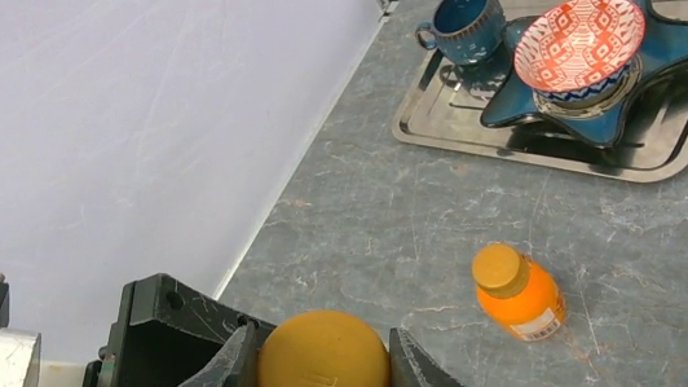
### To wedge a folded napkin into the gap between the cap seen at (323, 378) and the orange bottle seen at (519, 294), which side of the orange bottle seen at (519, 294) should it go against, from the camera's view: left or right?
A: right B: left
B

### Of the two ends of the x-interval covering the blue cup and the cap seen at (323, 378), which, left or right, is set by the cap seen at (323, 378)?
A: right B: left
B

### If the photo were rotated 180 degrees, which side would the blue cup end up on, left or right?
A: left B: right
A

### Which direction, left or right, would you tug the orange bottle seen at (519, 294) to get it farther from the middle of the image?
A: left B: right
B

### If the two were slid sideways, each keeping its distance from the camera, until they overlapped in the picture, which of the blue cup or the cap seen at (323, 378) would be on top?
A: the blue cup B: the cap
B

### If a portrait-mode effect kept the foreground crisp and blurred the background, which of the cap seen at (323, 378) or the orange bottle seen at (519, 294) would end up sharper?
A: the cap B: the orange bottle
A

